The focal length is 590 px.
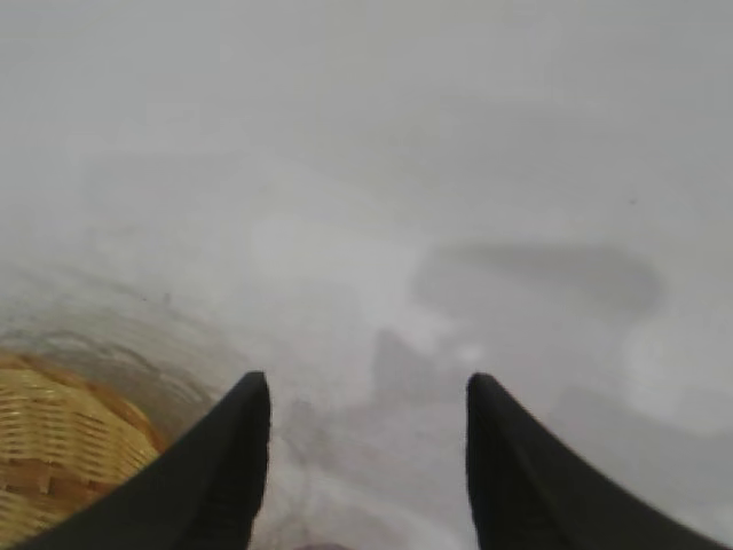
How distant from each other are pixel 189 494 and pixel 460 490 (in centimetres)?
15.2

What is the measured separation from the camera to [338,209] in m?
0.24

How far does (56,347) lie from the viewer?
0.871 feet

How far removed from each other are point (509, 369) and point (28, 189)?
23.8cm

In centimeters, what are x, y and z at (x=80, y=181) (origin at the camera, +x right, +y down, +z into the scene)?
(-13.5, -3.8, 27.6)

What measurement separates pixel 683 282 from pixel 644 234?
20 mm

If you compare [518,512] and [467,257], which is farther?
[467,257]

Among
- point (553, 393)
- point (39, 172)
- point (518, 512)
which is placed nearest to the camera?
point (518, 512)

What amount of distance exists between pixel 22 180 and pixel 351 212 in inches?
6.65

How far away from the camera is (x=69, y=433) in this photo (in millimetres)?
240

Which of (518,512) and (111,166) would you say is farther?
(111,166)

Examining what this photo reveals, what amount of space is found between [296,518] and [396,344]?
7.6 cm

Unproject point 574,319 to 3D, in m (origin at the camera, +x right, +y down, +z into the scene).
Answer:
(0.071, 0.020, 0.207)

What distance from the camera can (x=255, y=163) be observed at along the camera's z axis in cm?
25.2

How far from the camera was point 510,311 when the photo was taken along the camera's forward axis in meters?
0.21

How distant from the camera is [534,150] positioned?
219 millimetres

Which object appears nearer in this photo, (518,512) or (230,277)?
(518,512)

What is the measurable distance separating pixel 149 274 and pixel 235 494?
0.598ft

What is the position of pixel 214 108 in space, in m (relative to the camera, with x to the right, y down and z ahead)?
(-0.069, -0.068, 0.262)

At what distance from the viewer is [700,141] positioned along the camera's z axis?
0.667 feet

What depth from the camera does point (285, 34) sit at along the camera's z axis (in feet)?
0.85

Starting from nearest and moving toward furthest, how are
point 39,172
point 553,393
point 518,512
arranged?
point 518,512 < point 553,393 < point 39,172

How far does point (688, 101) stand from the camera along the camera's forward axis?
20.6cm
